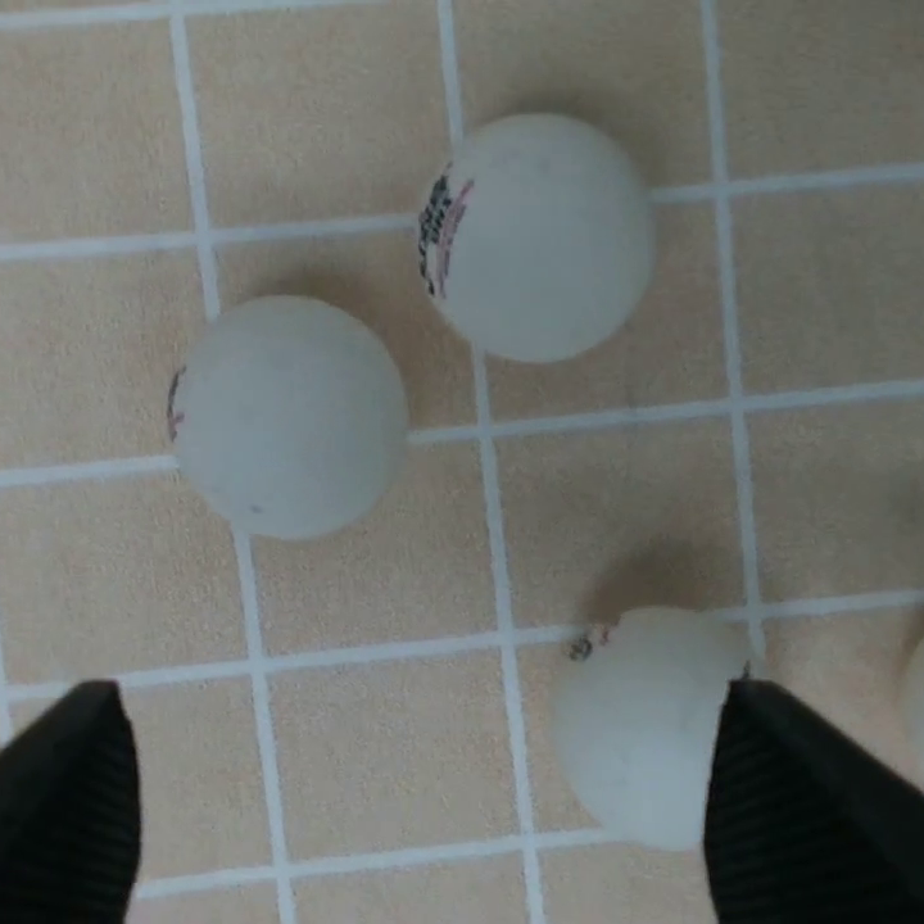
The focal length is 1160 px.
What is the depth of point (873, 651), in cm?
22.3
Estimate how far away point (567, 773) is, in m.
0.198
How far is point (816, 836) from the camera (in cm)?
9.2
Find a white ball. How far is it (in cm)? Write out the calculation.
Pixel: (535, 220)
Opposite edges: (537, 114), (537, 361)
Span in pixels = 361 - 114 = 247 px
Real span ≈ 3.9 cm
Distance = focal length · real span / span in pixels = 1160 · 3.9 / 247 = 18.3 cm
